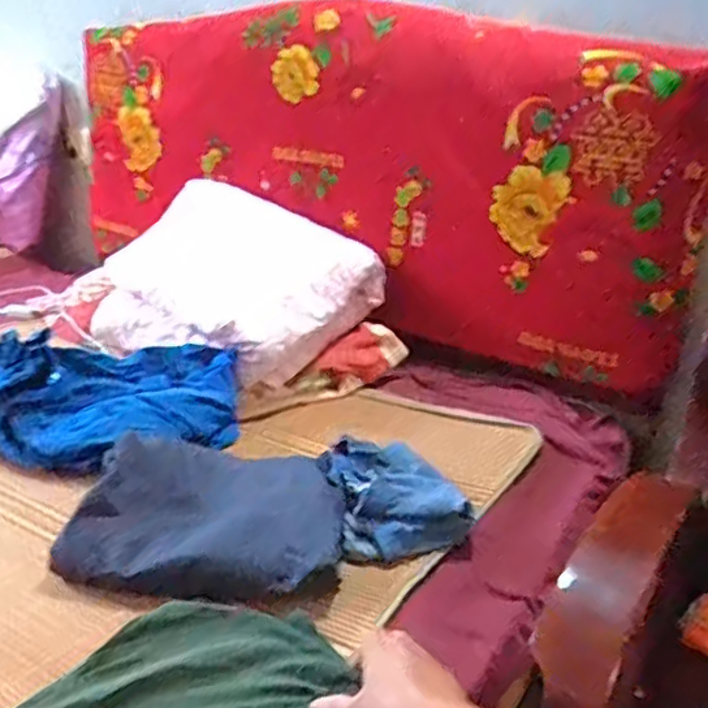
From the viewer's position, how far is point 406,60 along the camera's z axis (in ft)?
3.939

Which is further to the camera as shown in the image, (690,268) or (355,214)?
(355,214)

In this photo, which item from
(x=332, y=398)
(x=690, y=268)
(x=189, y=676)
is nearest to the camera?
(x=189, y=676)

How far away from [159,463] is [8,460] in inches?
10.77

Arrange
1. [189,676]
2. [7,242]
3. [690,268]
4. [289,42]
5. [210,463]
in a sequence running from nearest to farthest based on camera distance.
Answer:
[189,676] < [210,463] < [690,268] < [289,42] < [7,242]

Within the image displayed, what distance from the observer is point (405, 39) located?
1192 mm

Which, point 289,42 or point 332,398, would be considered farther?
point 289,42

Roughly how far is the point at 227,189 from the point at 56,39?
1053 mm

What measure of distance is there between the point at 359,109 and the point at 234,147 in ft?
0.952

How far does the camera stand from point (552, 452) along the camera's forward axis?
104.1 centimetres

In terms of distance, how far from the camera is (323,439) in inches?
43.47

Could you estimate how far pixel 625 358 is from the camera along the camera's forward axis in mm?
1254

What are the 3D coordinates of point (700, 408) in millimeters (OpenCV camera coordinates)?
(561, 87, 1174)

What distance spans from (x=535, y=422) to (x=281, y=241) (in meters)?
0.545

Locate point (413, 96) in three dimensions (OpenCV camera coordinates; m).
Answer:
(0.098, -0.426, 1.203)

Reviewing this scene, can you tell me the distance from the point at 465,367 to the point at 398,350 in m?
0.117

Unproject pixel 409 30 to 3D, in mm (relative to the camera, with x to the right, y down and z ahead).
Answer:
(90, -527, 1182)

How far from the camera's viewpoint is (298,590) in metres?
0.720

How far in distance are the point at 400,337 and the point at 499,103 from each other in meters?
0.411

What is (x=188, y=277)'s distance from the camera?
122.2cm

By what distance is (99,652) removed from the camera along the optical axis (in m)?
0.621

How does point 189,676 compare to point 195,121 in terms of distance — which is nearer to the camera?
point 189,676

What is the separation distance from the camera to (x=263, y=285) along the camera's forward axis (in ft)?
3.999
